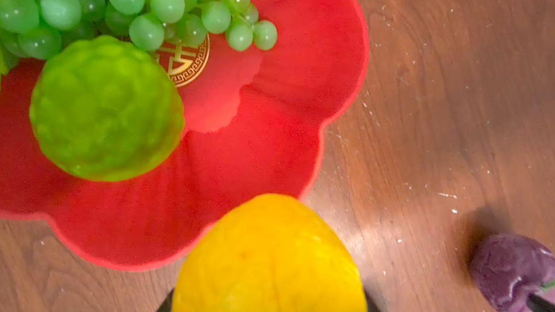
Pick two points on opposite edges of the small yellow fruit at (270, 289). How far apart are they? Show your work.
True size: about 4.4 cm
Edges: (176, 289), (362, 289)
Size in pixels = 362 - 176 = 186 px
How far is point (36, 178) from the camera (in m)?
0.172
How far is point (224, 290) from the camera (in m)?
0.067
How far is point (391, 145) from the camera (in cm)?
25.3
